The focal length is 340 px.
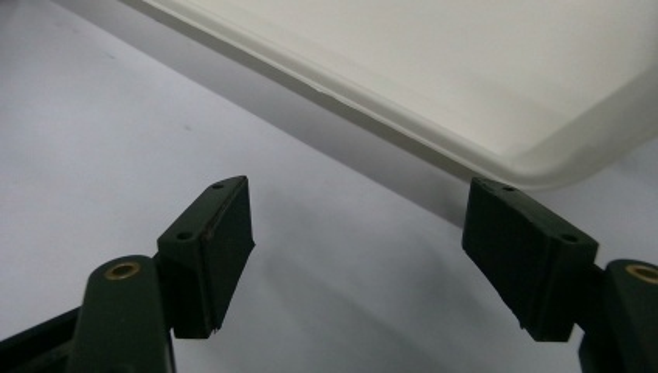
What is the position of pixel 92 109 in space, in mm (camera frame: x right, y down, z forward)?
(-98, -32, 139)

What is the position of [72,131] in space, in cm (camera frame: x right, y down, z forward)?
(-10.4, -2.2, 13.5)

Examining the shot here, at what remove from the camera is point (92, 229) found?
122 millimetres

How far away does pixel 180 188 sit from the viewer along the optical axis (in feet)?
0.414

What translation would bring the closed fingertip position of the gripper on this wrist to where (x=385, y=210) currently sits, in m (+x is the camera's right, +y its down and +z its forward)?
(0.012, 0.002, 0.010)

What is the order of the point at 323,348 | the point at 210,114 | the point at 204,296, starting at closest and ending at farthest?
1. the point at 204,296
2. the point at 323,348
3. the point at 210,114

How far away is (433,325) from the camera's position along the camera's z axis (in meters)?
0.109

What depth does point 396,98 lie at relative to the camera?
13.9 cm

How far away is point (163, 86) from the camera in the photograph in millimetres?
142

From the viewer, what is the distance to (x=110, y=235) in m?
0.121

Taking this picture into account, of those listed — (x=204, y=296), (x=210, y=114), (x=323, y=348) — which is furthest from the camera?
(x=210, y=114)

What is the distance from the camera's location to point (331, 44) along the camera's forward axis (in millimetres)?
149

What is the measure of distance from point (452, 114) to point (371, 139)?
0.035 metres

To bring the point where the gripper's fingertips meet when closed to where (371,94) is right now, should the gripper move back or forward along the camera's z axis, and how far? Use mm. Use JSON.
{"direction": "forward", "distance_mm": 23}

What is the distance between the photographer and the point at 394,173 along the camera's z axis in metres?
0.128

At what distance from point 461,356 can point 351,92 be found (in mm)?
102

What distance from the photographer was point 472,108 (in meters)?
0.138

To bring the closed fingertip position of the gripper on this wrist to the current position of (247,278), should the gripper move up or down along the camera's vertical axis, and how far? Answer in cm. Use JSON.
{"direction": "down", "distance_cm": 2.5}

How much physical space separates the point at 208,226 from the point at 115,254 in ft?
0.237

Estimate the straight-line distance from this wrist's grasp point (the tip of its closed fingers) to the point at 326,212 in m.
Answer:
0.014

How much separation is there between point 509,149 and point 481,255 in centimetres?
5.9

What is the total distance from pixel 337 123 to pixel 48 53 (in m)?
0.132

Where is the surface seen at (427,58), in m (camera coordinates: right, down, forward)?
(0.043, -0.056, 0.147)

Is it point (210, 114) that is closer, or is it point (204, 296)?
point (204, 296)

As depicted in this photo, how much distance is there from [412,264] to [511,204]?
4.6 centimetres

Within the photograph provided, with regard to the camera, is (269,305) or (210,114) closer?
(269,305)
